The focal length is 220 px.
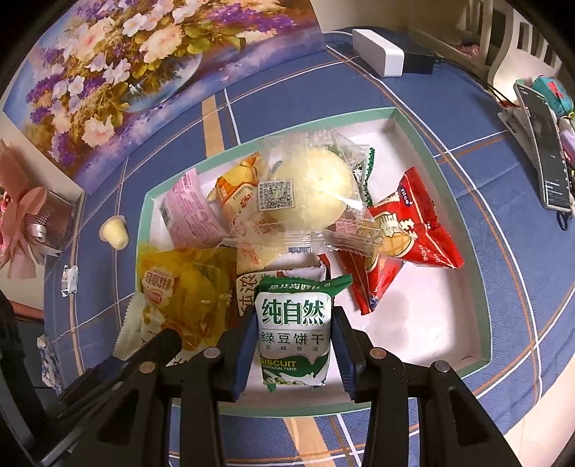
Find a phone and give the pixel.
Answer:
(542, 158)

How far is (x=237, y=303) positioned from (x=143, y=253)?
103 millimetres

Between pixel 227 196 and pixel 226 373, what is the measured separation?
13.0 centimetres

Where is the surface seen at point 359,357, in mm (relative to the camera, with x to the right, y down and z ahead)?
(26, 40, 75)

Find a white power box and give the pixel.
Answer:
[377,54]

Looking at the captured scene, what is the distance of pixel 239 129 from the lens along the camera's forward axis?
240mm

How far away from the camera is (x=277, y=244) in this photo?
0.493ft

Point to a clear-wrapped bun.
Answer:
(308,194)

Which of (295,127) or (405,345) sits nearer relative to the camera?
(405,345)

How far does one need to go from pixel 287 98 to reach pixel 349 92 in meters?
0.080

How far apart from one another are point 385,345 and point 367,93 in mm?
273

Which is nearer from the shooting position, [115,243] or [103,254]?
[115,243]

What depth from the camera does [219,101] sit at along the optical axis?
0.277m

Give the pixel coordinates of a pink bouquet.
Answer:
[21,230]

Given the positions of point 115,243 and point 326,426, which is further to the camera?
point 115,243

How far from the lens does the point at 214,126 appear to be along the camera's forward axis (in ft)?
0.847

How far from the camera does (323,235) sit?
4.42 inches

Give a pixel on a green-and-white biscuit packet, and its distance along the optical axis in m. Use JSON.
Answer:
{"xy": [293, 330], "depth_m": 0.109}

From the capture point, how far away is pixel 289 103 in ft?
0.759

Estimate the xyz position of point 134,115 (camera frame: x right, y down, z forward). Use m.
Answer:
(-0.279, -0.246, 0.261)

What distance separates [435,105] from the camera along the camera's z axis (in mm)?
180

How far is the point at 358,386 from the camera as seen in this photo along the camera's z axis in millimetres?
65
